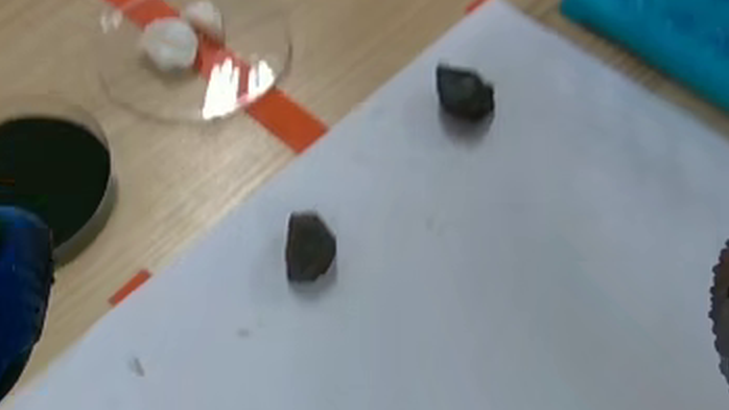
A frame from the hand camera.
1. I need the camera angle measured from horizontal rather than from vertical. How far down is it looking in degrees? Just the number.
58
